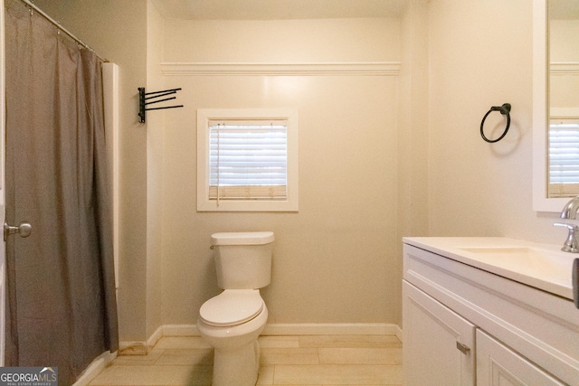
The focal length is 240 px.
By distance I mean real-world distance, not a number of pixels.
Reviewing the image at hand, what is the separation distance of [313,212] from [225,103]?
3.63ft

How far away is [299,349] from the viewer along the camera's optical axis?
1.72 m

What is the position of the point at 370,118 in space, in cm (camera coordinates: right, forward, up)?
(64, 191, 58)

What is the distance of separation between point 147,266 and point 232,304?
719 mm

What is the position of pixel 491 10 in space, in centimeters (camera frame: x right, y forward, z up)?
(103, 124, 93)

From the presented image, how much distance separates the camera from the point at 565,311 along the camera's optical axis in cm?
52

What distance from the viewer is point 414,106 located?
174 cm

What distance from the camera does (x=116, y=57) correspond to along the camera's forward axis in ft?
5.51

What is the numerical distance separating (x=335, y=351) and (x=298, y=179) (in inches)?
49.4

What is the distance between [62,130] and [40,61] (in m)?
0.32

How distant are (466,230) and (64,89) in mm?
2323

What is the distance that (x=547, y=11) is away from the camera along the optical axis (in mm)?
981

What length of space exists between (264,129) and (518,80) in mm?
1483

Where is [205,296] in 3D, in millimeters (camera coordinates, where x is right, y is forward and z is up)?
(-656, 1910, -816)

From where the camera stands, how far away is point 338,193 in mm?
1916

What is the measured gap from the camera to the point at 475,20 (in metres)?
1.34

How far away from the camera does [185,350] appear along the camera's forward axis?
1732mm

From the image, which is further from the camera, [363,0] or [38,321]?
[363,0]

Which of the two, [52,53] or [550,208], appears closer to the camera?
[550,208]

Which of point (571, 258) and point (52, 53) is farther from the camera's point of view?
point (52, 53)

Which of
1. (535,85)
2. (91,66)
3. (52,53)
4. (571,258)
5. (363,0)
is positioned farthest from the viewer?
(363,0)

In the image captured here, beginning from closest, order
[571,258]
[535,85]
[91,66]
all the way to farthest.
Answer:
1. [571,258]
2. [535,85]
3. [91,66]

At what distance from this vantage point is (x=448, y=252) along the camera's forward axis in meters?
0.86
